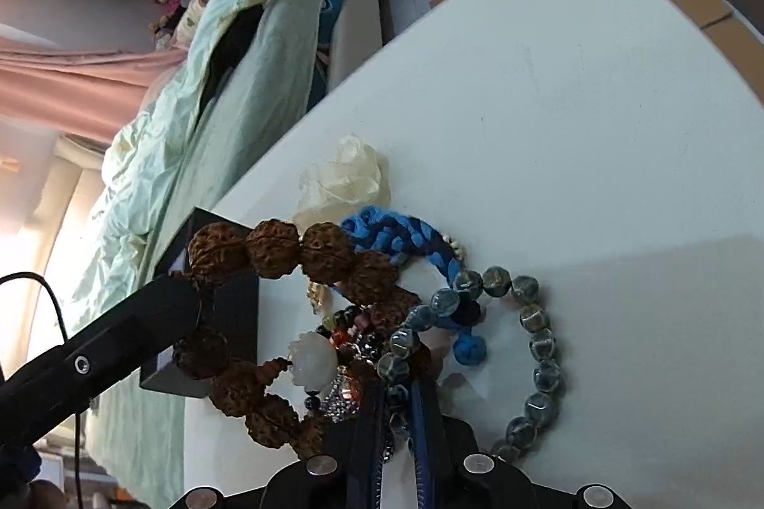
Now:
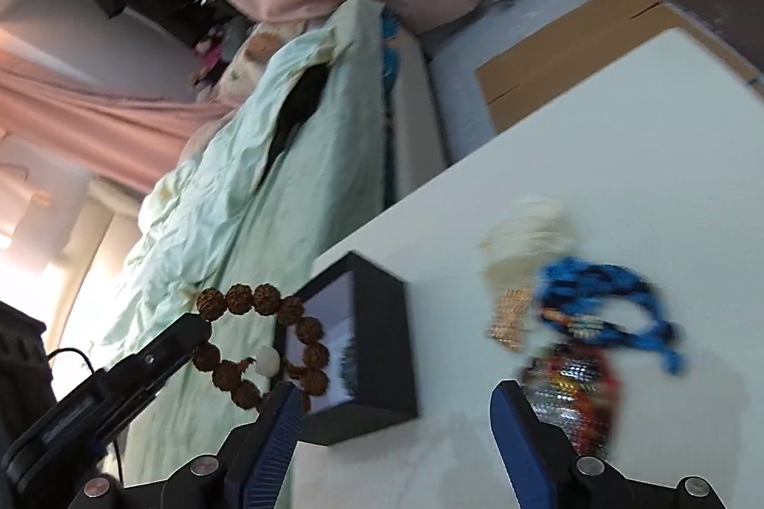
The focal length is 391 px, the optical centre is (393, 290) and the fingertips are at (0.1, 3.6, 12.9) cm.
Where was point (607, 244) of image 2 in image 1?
[427, 190]
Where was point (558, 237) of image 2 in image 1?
[361, 184]
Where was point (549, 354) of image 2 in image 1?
[337, 323]
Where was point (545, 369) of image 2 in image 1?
[331, 339]
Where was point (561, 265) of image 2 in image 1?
[360, 217]
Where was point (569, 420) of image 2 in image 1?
[345, 403]
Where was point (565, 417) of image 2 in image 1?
[344, 398]
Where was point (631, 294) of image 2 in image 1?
[425, 254]
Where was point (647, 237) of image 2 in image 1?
[468, 178]
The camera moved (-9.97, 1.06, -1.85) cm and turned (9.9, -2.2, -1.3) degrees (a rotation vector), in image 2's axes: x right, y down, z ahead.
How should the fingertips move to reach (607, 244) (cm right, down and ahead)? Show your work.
Same point in image 1: (427, 190)
Lens distortion: too large to triangulate
Depth ~ 19.4 cm
Right of the camera ~ 12.0 cm
Down from the camera ~ -2.6 cm
From the fingertips = (right, down, depth) - fingertips = (12.0, -2.6, 19.4) - (0.1, 3.6, 12.9) = (11.9, -6.2, 6.5) cm
Between the fingers? no
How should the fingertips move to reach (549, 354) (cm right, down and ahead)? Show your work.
Same point in image 1: (337, 323)
Lens distortion: small
With the camera's turn undone = (337, 323) rotated by (-9.9, 2.2, 1.3) degrees = (349, 391)
Parallax in x = 349 - 549 = -200 px
Pixels from centre = 349 - 393 = -44 px
Depth = (focal length * move right - pixels from centre * move ahead) / parallax = (391 * (-9.97) - (-44) * (-1.85)) / (-200) = (-3898.27 - 81.4) / (-200) = -3979.67 / (-200) = 19.9 cm
Right of the camera ~ 8.5 cm
Down from the camera ~ 3.5 cm
From the fingertips = (right, down, depth) - fingertips = (8.5, 3.5, 19.9) - (0.1, 3.6, 12.9) = (8.4, -0.1, 7.0) cm
Between the fingers? no
